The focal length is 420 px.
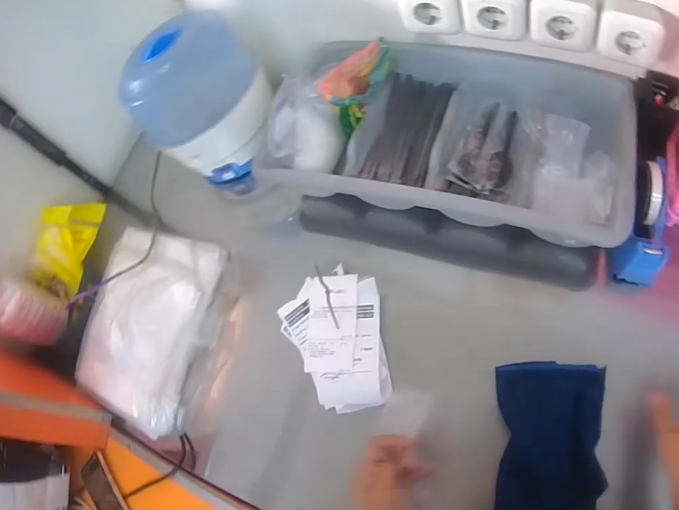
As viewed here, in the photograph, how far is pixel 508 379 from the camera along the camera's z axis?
0.435m

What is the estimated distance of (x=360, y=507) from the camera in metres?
0.339

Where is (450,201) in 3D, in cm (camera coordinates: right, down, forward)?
(13.9, -6.9, 51.6)

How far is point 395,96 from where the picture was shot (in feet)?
2.060

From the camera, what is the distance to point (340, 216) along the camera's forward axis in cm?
69.0

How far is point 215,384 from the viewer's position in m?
0.604

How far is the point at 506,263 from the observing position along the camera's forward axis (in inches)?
23.28

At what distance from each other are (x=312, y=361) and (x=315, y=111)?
353 mm

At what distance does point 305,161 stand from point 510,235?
316mm

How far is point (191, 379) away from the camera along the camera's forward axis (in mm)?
596

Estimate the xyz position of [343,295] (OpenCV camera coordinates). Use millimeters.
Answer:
(5, 52, 538)

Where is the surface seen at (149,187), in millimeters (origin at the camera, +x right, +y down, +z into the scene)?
(-416, -152, 836)

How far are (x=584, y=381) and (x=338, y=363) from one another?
0.296m

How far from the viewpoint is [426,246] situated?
25.87 inches

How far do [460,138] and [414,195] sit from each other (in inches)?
4.49

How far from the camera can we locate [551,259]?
1.789 ft
